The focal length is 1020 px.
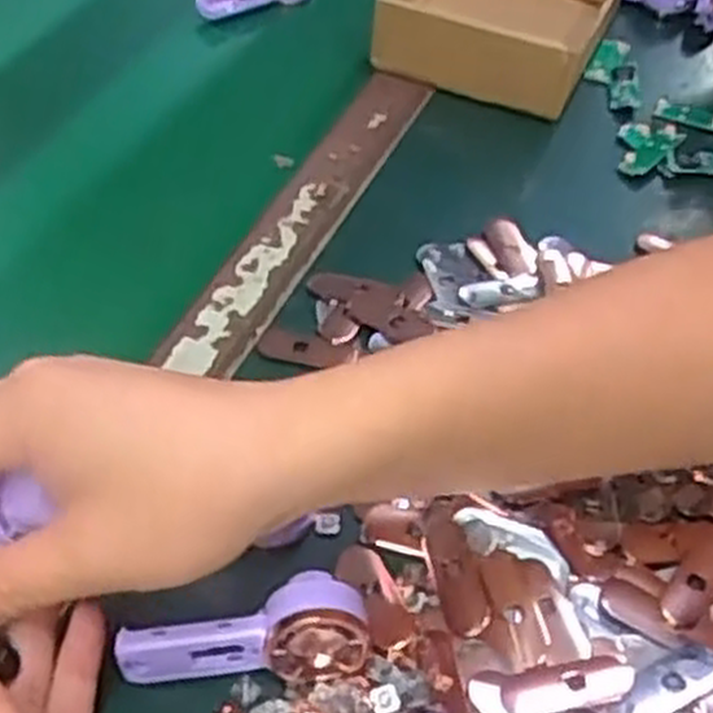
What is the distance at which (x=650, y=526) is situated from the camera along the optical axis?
0.436 meters

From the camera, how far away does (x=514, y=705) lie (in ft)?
1.256

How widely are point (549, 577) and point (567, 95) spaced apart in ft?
1.118

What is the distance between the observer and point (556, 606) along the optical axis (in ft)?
1.350

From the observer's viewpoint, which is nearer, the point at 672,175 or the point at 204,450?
the point at 204,450

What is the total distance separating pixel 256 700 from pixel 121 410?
0.453 ft

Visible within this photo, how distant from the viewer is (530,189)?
60.3 cm

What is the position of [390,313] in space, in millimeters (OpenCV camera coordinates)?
(18, -22, 523)

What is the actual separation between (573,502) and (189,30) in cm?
44.6

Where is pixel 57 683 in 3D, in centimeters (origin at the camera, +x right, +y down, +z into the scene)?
(-10.6, 11.6, 36.2)

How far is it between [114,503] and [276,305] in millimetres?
230

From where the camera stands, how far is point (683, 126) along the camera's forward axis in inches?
25.36

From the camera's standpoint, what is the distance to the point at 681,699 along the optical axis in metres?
0.382

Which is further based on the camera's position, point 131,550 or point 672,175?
point 672,175

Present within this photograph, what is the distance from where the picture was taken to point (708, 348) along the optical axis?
14.87 inches

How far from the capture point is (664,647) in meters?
0.397

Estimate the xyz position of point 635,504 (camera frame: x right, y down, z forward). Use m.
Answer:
(0.121, 0.064, 0.442)

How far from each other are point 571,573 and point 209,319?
0.728ft

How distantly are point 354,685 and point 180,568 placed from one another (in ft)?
0.352

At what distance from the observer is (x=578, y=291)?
1.280 ft
